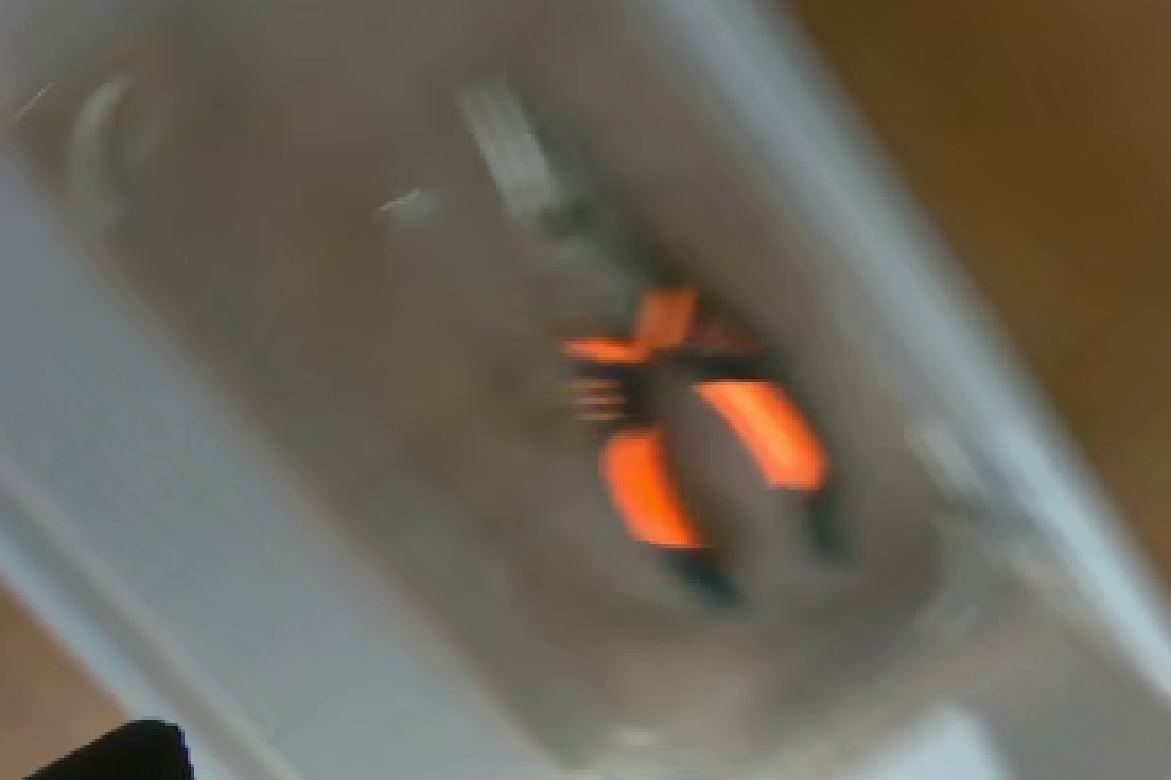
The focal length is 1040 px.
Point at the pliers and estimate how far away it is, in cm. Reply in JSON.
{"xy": [660, 332], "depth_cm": 30.9}
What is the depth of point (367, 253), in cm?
30.2
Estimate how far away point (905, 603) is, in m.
0.328
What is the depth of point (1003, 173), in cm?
30.3
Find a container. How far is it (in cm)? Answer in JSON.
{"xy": [103, 208], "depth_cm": 29.8}
